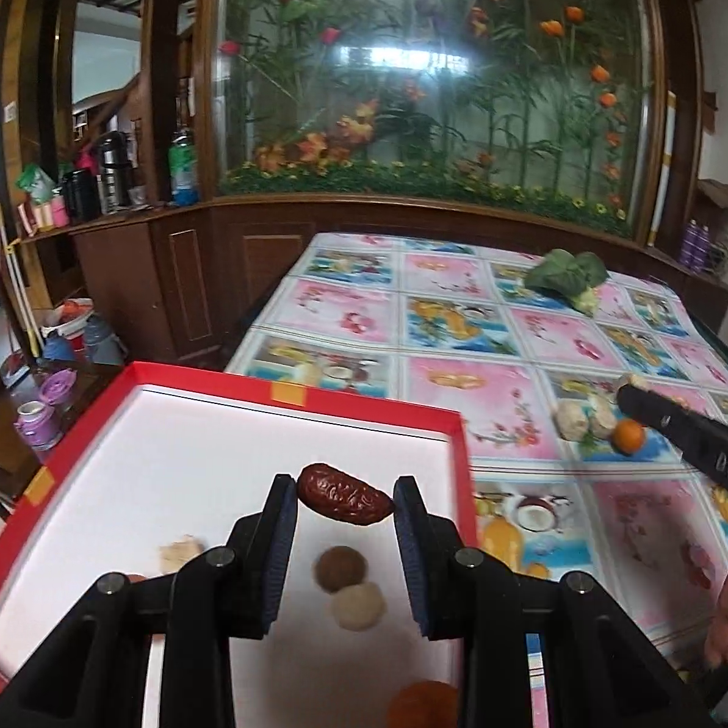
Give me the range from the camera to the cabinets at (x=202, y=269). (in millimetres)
1373mm.
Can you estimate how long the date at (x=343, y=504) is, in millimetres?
30mm.
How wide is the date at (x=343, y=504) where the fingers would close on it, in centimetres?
1.5cm.
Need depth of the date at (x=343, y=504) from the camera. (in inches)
4.4in.
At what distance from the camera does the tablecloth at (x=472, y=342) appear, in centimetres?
38.9cm.
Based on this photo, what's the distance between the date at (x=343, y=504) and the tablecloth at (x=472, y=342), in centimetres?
32.0cm.
